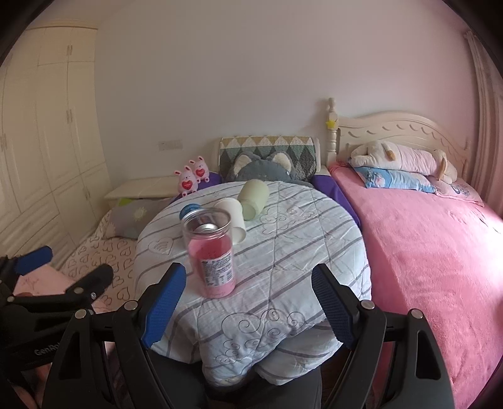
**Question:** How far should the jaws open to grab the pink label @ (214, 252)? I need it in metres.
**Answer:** 0.056 metres

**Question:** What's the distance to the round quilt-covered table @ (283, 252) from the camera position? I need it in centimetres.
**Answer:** 36.8 centimetres

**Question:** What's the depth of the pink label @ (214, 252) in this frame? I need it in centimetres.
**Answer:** 24.3 centimetres

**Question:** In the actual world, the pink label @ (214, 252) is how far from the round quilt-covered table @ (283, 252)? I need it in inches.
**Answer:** 6.7 inches

